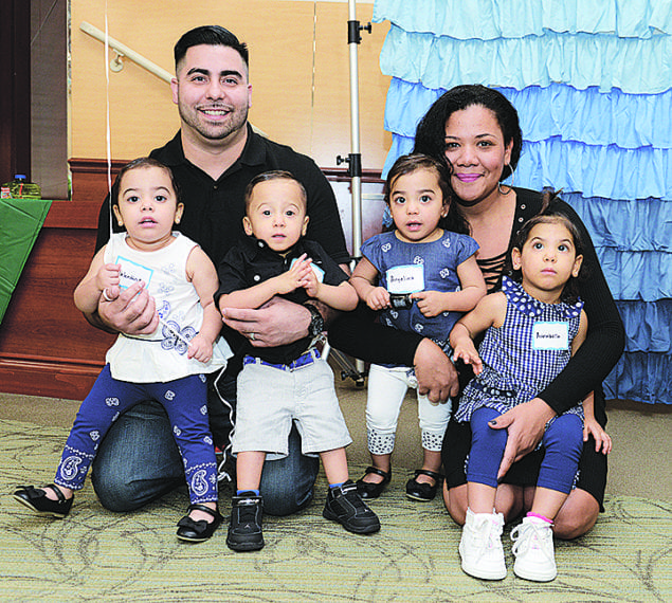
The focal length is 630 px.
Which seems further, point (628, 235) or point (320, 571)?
point (628, 235)

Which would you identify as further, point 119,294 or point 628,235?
point 628,235

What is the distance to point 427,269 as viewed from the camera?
1532mm

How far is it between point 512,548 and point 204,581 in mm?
592

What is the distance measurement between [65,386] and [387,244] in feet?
5.38

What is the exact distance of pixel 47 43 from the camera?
127 inches

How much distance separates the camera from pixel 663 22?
2244 millimetres

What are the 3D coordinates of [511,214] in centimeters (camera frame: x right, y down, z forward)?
(46, -23, 163)

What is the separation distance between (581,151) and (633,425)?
106 centimetres

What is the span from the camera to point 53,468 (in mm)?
1726

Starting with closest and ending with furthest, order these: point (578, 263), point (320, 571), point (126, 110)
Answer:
point (320, 571), point (578, 263), point (126, 110)

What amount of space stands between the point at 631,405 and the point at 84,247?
2.38m

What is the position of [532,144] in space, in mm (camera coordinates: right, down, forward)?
(755, -602, 2416)

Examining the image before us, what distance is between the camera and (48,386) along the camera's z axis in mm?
2586

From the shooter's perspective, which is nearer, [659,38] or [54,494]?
[54,494]

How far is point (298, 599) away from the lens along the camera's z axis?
1079mm

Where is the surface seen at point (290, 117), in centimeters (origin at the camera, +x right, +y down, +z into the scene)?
(-23, -94, 322)

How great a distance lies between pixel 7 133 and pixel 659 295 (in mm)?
3303

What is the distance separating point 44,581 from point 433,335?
0.97 m

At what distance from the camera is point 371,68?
10.5 ft

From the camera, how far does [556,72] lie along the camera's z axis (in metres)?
2.35

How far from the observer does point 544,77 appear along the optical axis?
2363mm

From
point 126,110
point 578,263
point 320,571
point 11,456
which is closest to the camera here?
point 320,571
